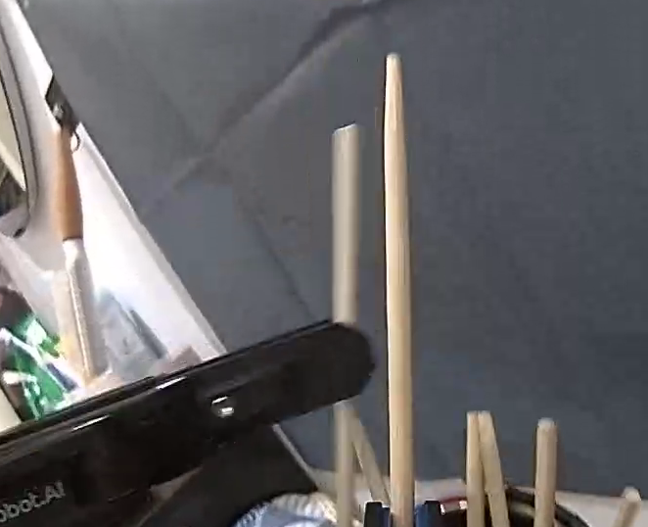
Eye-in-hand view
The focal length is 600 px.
What's the distance to the surface at (152, 413) from the camera position?
Options: 196 mm | 358 mm | 59 mm | 108 mm
108 mm
Does the camera see the tapered stick seen at (398, 308) from a shorter distance than the surface at (177, 227)?
Options: Yes | No
Yes
depth from camera for the surface at (599, 390)
Options: 285 mm | 149 mm | 545 mm | 78 mm
285 mm
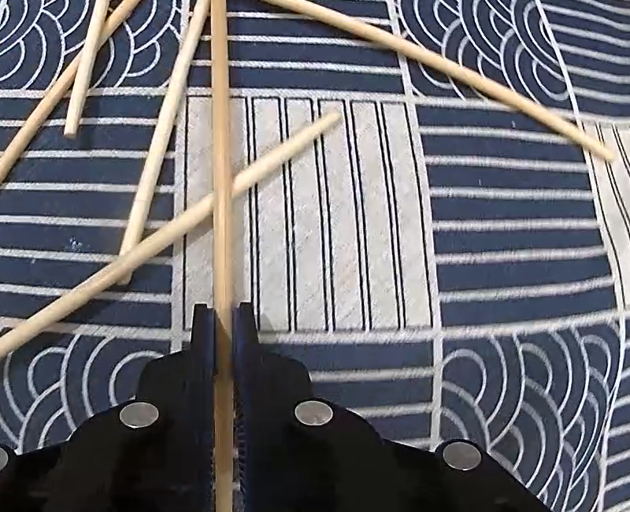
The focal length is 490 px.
What's the distance to the surface at (428, 135) from the camera position?
Options: 152 mm | 90 mm | 255 mm
152 mm
Does the camera see the surface at (253, 446) from a shorter distance than the surface at (339, 151)?
Options: No | Yes
Yes
depth from camera for the surface at (440, 411)
Options: 65 mm | 15 mm | 31 mm | 136 mm
136 mm
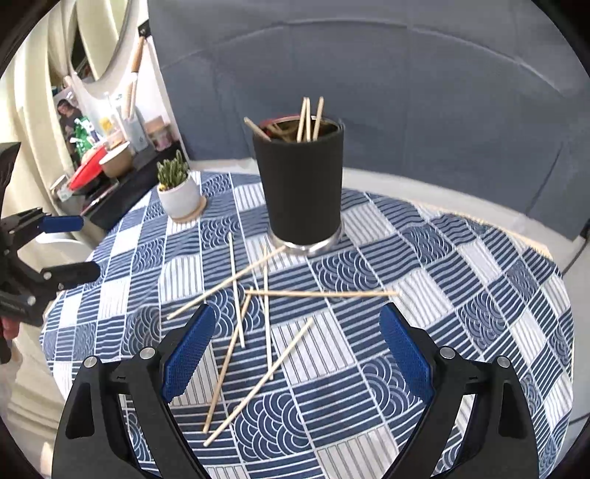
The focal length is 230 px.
What's the distance to the blue patterned tablecloth seen at (461, 295) from the camera position?
Options: 907 mm | 123 mm | 465 mm | 239 mm
239 mm
Does the camera see the black cylindrical holder seen at (301, 184) from a shorter distance than the small potted succulent seen at (178, 187)?
Options: No | Yes
Yes
depth from camera for the surface at (407, 279)
Options: 270 mm | 148 mm | 81 mm | 44 mm
270 mm
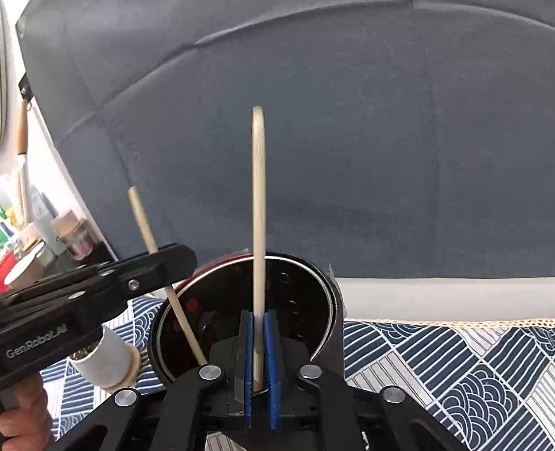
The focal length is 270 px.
What's the distance to the black cup seen at (287, 293) from the camera position?
Options: 93 mm | 169 mm
169 mm
Does the camera see the surface at (192, 206) from a shorter distance than the surface at (271, 17)?
Options: Yes | No
No
depth from camera for the surface at (405, 62)
Options: 184 mm | 92 mm
184 mm
